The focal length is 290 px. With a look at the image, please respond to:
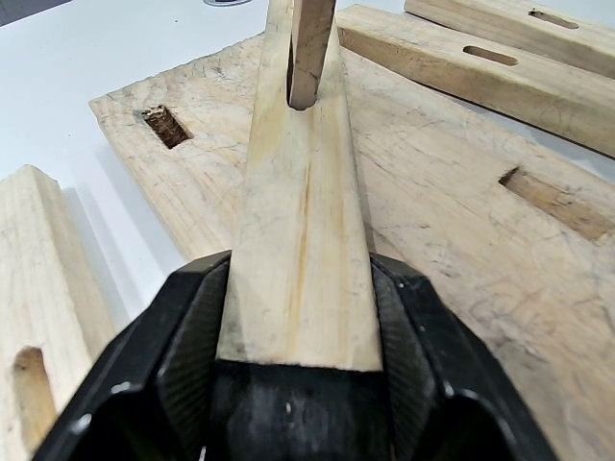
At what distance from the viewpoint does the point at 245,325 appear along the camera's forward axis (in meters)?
0.079

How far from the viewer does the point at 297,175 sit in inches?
4.32

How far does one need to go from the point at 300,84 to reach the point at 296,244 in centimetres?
6.9

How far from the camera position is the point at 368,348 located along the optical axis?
2.95 inches

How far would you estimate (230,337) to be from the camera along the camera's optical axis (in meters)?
0.077

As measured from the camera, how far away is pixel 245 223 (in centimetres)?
9.9

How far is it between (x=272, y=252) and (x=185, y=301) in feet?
0.108

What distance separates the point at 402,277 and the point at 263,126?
8.8 cm

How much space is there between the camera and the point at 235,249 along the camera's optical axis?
9.3cm

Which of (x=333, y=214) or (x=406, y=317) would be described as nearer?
(x=406, y=317)

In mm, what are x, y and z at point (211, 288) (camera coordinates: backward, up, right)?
(-74, -11, -24)

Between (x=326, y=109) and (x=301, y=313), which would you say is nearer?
(x=301, y=313)

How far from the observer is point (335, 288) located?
8.4 cm

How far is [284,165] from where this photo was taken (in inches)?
4.41

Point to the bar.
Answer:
(299, 220)

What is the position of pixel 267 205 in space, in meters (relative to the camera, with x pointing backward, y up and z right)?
(-0.103, 0.014, -0.014)
